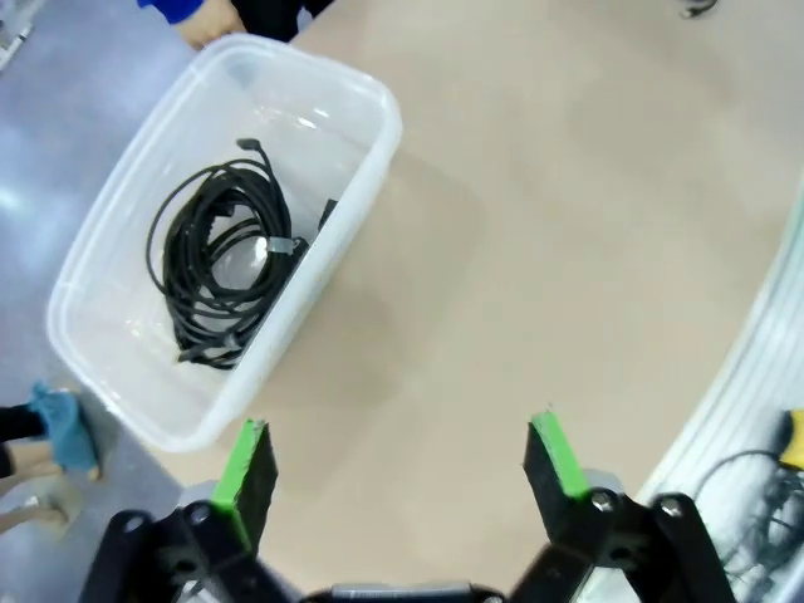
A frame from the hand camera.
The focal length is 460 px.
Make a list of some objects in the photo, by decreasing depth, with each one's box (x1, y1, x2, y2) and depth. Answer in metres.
1. blue cloth: [26, 382, 98, 471]; 1.255 m
2. clear plastic bin: [580, 177, 804, 603]; 0.514 m
3. clear plastic bin: [48, 35, 402, 452]; 0.423 m
4. coiled black cable: [146, 139, 307, 369]; 0.420 m

